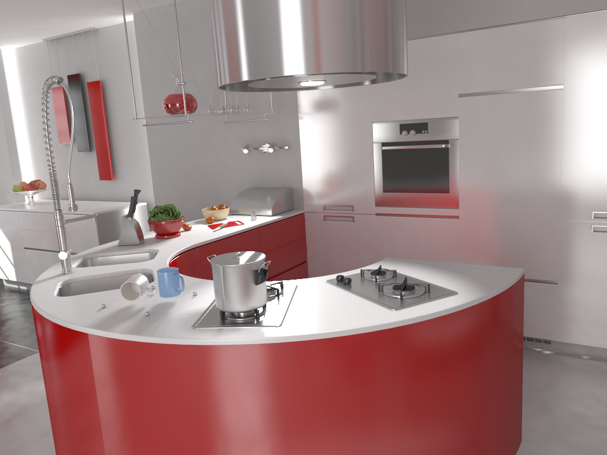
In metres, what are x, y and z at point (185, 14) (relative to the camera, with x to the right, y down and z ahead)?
(-0.98, -1.76, 4.34)

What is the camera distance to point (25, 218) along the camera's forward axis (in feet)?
17.3

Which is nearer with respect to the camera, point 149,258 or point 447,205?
point 149,258

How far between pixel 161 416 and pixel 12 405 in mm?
1919

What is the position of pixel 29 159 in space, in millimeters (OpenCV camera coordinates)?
(-3244, -803, 6221)

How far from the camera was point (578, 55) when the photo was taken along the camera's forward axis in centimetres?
295

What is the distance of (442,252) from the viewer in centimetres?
358

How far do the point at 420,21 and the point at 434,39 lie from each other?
154 millimetres

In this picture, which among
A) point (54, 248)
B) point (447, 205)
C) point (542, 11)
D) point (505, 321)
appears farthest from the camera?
point (54, 248)

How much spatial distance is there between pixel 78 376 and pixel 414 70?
2693 millimetres

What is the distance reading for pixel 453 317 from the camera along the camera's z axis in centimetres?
178

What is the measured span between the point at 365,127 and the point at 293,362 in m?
2.40

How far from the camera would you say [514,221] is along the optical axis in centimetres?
330

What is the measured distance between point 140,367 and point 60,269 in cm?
120

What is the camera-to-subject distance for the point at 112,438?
184 cm

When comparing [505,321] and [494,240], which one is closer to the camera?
[505,321]

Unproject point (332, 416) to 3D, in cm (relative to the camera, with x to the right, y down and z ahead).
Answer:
(9, 60, 167)

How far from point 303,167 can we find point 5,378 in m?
2.51

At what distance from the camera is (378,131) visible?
12.0 feet

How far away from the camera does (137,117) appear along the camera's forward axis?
5152 mm

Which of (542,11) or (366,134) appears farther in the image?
(366,134)

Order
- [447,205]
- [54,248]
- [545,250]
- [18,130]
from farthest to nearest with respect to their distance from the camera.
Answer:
[18,130]
[54,248]
[447,205]
[545,250]

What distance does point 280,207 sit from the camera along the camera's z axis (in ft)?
13.0
